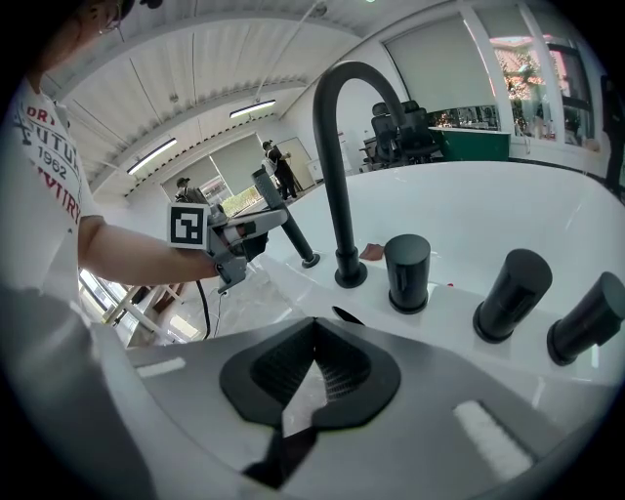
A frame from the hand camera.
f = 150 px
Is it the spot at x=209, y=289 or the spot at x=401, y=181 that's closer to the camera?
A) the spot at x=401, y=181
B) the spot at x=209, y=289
A) the spot at x=401, y=181
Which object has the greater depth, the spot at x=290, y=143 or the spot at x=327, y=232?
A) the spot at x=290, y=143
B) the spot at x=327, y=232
A) the spot at x=290, y=143
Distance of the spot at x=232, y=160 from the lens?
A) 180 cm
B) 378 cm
B) 378 cm
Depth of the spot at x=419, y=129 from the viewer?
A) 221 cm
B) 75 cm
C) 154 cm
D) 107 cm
C) 154 cm
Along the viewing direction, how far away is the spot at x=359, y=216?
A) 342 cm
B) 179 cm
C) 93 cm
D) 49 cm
C) 93 cm
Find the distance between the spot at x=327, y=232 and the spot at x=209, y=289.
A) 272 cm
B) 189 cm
B) 189 cm
